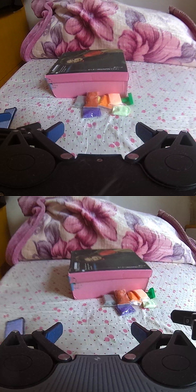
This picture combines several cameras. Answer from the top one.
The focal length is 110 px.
Of the flowered blanket located at x=114, y=30 and the cherry-print bedsheet located at x=167, y=93, the more remote from the camera is the flowered blanket.
Checking the point at x=80, y=86 against the point at x=53, y=45, the farther from the camera turns out to be the point at x=53, y=45.
Measured from the camera, the phone located at x=6, y=124 is 31.9 cm away.
Seen from the camera, the point at x=87, y=25 lies further off than the point at x=52, y=94 by about 9.5 cm.
